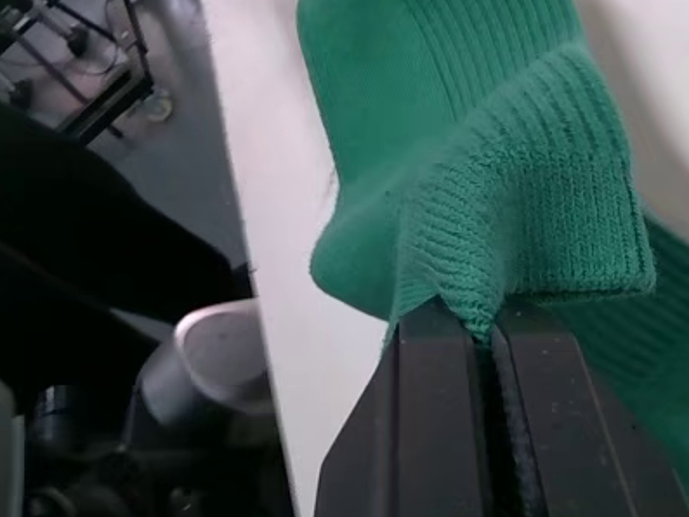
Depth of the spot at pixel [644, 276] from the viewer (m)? Roughly 0.104 metres.
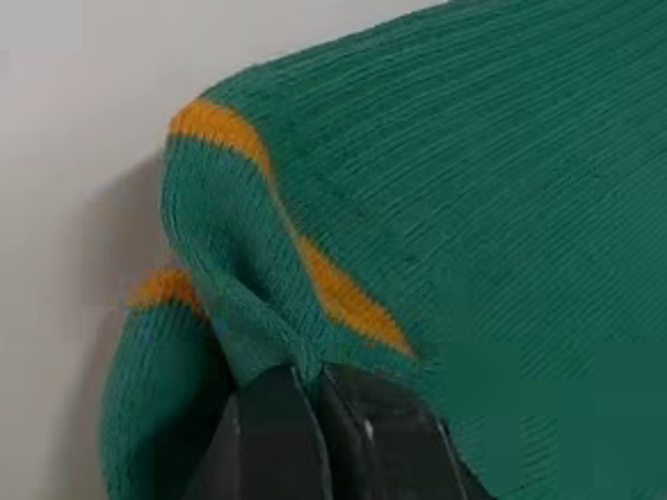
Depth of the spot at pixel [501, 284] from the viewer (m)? Roughly 0.133 metres.
